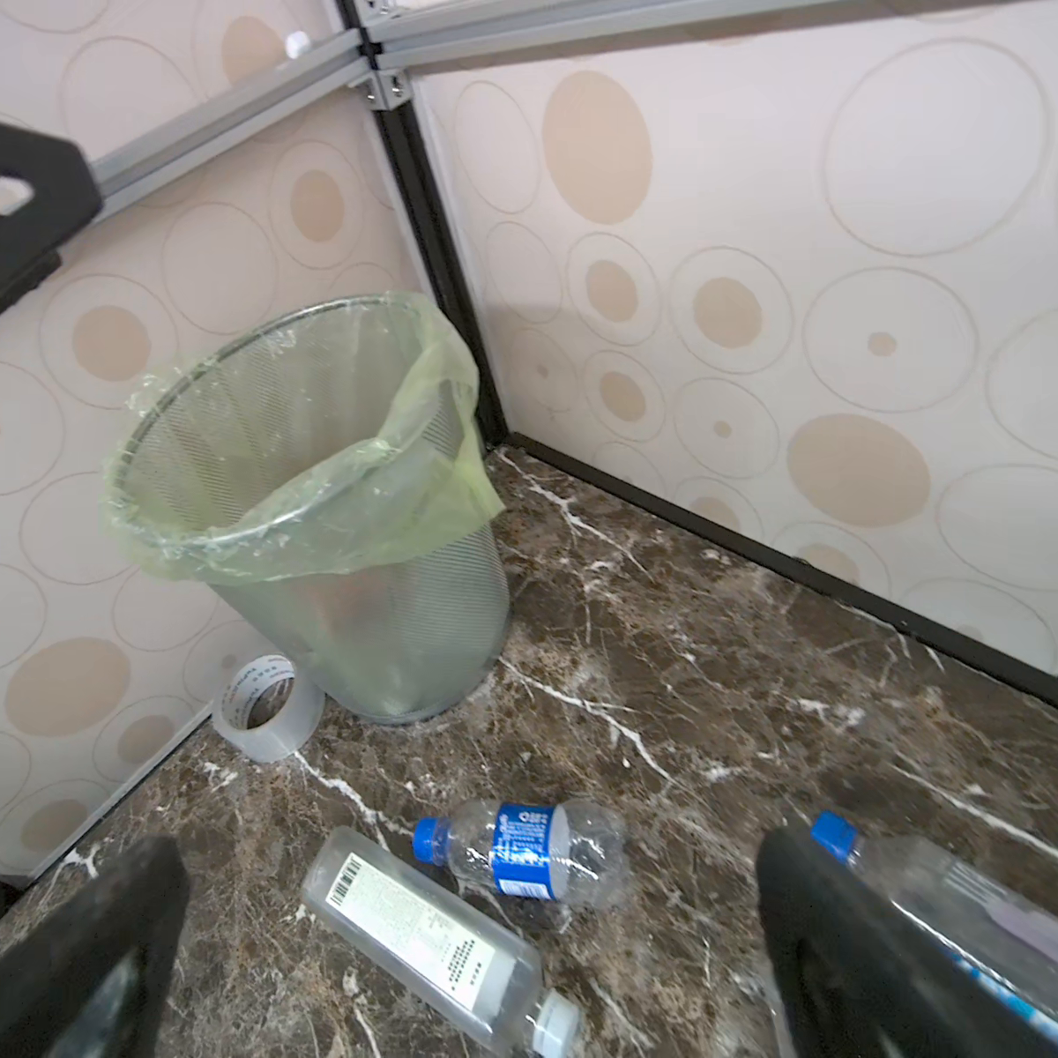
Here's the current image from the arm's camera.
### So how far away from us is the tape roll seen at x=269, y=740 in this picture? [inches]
21.8 inches.

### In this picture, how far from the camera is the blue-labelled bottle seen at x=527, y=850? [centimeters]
40.5 centimeters.

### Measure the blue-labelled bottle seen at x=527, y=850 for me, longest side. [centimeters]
15.6 centimeters.

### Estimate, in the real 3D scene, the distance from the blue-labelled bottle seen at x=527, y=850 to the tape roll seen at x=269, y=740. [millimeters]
273 millimeters.

